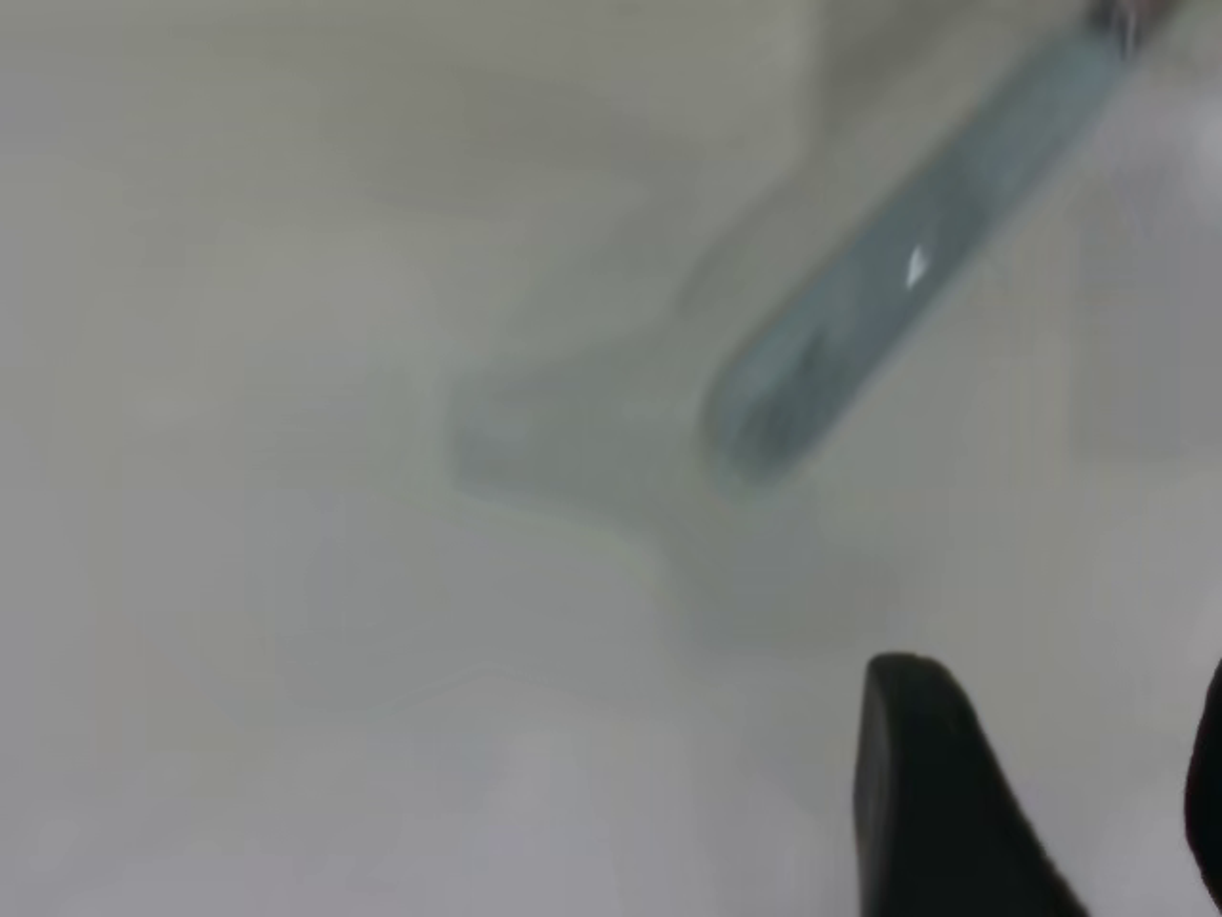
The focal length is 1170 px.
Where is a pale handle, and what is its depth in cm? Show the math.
Position in the image: (898, 268)
Edge pixels: (878, 206), (951, 276)
Size in pixels = sqrt((951 - 878)^2 + (276 - 206)^2) = 101 px
Physical size: about 1.5 cm
Distance = focal length * physical size / size in pixels = 1170 * 1.5 / 101 = 17.4 cm
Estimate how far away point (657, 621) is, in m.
0.207
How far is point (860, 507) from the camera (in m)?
0.192
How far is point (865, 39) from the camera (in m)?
0.161
